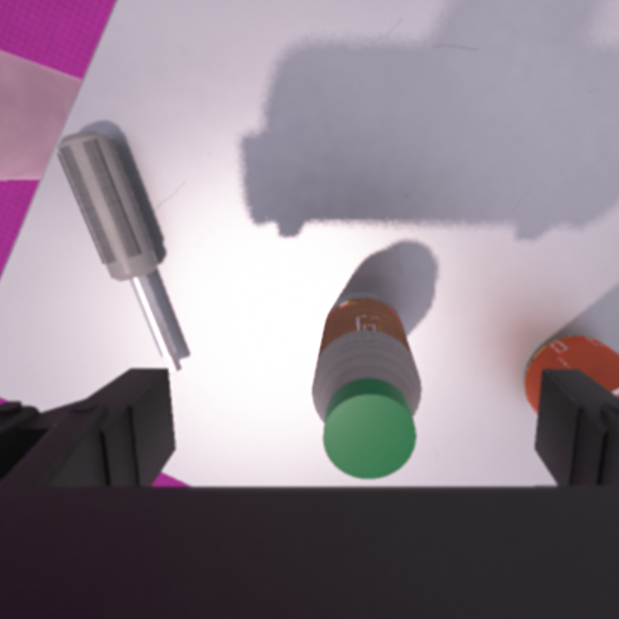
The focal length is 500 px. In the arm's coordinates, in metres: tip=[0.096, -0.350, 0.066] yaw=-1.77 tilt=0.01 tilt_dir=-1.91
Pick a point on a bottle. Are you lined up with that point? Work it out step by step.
Bottle: pixel (366, 387)
Spot straight below the gripper: (355, 343)
Offset right in the image ≈ 0.003 m
Offset up in the image ≈ -0.005 m
Image right, in the arm's axes = (cos(yaw), sin(yaw)) = (cos(-1.77), sin(-1.77)) = (-0.198, -0.980)
Image up, in the arm's axes = (-sin(yaw), cos(yaw)) = (0.980, -0.198)
Move = offset right × image right + offset up × image up = 0.003 × (-0.198, -0.980) + (-0.005) × (0.980, -0.198) = (-0.005, -0.002) m
New position = tip + move = (0.096, -0.350) + (-0.005, -0.002) = (0.091, -0.352) m
Distance to move = √((-0.005)² + (-0.002)²) = 0.005 m
Lined up (within 0.02 m)? 0.005 < 0.02, so yes
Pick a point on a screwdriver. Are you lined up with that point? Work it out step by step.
Screwdriver: pixel (117, 224)
Spot straight below the gripper: (355, 343)
Offset right in the image ≈ -0.110 m
Offset up in the image ≈ 0.037 m
Image right, in the arm's axes = (cos(yaw), sin(yaw)) = (cos(-1.77), sin(-1.77)) = (-0.198, -0.980)
Image up, in the arm's axes = (-sin(yaw), cos(yaw)) = (0.980, -0.198)
Move = offset right × image right + offset up × image up = -0.110 × (-0.198, -0.980) + 0.037 × (0.980, -0.198) = (0.058, 0.100) m
New position = tip + move = (0.096, -0.350) + (0.058, 0.100) = (0.154, -0.250) m
Distance to move = √(0.058² + 0.100²) = 0.116 m
Lined up (within 0.02 m)? 0.116 ≥ 0.02, so no
